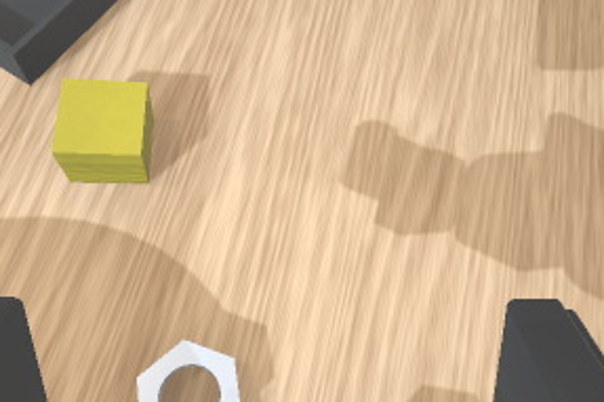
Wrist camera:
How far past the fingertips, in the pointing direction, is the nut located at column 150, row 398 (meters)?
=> 0.069 m.
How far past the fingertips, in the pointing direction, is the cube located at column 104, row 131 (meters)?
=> 0.118 m.
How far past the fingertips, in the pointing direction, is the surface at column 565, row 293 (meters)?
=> 0.136 m.
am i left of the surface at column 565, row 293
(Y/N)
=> Y.
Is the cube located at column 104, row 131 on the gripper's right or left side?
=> Left.
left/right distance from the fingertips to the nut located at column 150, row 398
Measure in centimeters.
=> Left 4.9 cm.
